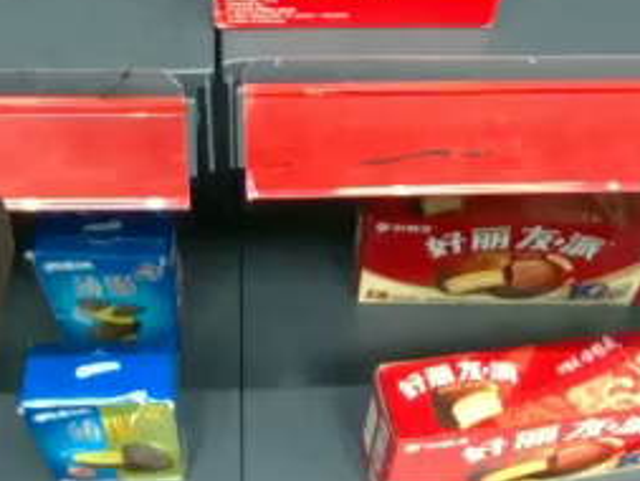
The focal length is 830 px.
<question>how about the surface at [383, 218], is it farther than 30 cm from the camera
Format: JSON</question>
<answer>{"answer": true}</answer>
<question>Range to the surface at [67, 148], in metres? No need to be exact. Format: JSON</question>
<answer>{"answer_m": 0.26}</answer>
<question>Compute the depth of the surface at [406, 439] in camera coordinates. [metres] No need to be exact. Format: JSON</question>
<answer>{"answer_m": 0.49}</answer>
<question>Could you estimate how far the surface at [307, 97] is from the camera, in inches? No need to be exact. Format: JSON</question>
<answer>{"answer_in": 10}</answer>
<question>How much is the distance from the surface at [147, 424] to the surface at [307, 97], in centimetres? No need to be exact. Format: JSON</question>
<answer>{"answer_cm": 30}</answer>
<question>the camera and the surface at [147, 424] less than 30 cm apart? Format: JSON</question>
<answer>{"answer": false}</answer>
